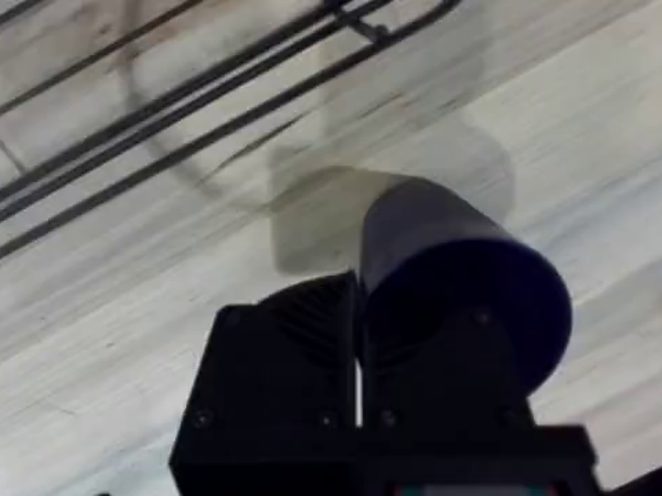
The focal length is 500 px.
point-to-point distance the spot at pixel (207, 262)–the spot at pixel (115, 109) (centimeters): 8
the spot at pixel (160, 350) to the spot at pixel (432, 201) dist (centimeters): 17
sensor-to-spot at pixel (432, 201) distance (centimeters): 21
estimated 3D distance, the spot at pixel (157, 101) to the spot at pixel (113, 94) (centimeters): 2
